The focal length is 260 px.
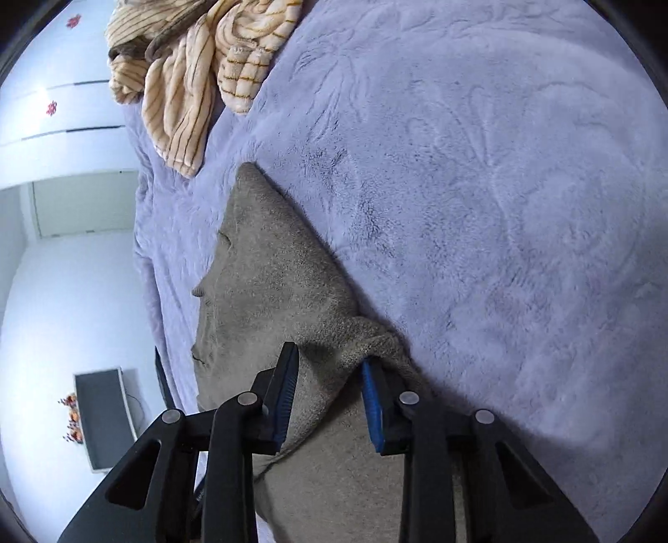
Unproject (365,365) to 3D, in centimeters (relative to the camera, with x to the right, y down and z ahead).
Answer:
(1.5, 3.2, 9.7)

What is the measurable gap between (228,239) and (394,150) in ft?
0.531

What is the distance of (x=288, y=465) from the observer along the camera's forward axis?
166mm

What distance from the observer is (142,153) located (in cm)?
50.9

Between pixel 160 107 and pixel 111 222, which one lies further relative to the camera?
pixel 111 222

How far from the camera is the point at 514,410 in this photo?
63mm

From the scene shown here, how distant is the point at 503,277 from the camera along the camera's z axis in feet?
0.223

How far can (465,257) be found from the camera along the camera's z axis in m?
0.078

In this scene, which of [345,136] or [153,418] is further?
[153,418]

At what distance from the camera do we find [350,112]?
10.5 centimetres

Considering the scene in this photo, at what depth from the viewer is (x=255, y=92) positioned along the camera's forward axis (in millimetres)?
174

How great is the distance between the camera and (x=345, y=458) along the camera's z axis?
0.394 ft

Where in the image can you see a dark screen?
(104, 417)

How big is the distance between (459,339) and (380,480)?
0.085 meters

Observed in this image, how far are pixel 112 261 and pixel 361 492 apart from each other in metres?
2.813

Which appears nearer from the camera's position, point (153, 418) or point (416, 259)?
point (416, 259)

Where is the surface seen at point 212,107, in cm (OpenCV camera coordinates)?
(-15.4, -23.7, 25.7)

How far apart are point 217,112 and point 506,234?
35.1 cm
